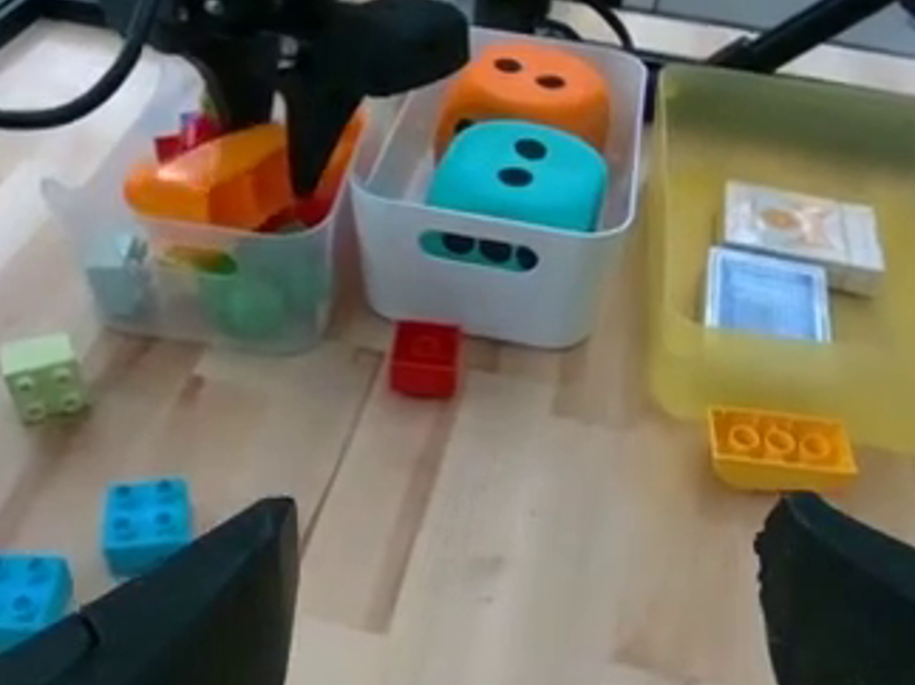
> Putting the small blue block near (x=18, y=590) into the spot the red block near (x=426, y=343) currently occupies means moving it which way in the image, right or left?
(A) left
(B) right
(B)
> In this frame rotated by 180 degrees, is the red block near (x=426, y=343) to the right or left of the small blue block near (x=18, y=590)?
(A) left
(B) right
(A)
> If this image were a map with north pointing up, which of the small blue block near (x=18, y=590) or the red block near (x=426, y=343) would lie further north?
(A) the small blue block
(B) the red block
(B)
